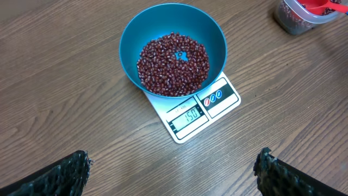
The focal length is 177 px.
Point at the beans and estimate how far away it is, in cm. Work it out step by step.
Pixel: (173, 64)
Edges: (137, 64), (209, 64)
Size in the image = 209 − 137 = 72 px
Physical size ≈ 13.3 cm
Depth = focal length × physical size / size in the image = 177 × 13.3 / 72 = 32.7 cm
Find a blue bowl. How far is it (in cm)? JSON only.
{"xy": [128, 38], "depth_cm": 29.1}
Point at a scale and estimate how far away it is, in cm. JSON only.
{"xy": [220, 101], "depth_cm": 34.0}
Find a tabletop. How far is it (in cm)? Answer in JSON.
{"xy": [65, 98], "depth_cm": 35.5}
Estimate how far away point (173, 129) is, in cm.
32.4
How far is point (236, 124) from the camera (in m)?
0.345
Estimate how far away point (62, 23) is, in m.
0.407
